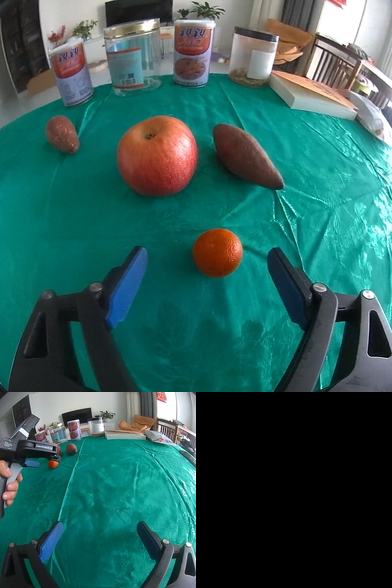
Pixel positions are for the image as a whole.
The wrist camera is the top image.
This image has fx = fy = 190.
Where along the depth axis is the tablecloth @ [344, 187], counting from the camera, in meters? 0.180 meters
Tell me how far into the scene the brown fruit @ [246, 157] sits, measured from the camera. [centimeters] 15.3 centimeters
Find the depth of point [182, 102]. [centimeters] 24.9 centimeters
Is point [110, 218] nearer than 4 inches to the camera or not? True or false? false
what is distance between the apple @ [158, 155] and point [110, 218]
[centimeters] 7.1 centimeters
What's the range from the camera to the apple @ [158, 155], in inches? 4.8 inches
